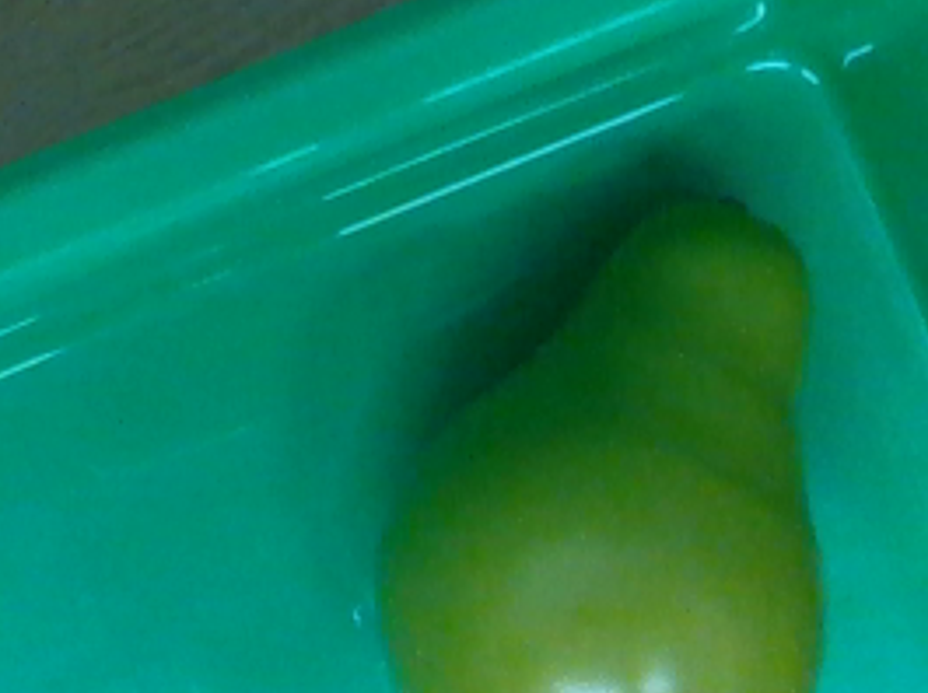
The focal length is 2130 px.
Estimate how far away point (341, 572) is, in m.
0.350
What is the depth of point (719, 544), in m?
0.293
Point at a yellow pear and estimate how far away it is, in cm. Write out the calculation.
Location: (600, 593)
Edges: (391, 532), (807, 517)
Apparent size = sqrt((807 - 391)^2 + (532 - 517)^2) = 416 px
True size ≈ 5.9 cm
Distance from the camera = focal length * true size / apparent size = 2130 * 5.9 / 416 = 30.2 cm
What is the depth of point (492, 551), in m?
0.297
